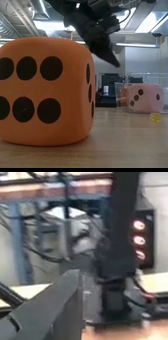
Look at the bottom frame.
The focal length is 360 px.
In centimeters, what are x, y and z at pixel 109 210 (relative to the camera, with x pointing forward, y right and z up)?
(57.3, 4.2, 7.3)

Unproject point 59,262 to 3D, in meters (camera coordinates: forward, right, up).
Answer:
(2.579, -0.166, -0.041)

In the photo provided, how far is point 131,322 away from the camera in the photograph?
0.69 metres

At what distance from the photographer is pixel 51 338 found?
0.07m

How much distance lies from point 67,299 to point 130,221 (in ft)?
1.66

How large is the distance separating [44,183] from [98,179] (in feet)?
0.97

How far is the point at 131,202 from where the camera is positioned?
1.814 ft

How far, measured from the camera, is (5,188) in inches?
74.56

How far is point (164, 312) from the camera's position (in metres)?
0.70

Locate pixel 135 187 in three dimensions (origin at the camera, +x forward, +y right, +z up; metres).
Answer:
(0.529, 0.077, 0.103)

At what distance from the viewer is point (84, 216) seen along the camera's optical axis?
10.855ft

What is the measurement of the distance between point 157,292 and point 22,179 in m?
1.42

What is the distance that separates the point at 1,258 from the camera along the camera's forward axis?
9.513ft

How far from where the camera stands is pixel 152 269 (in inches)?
109.37

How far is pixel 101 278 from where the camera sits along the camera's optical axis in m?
0.66
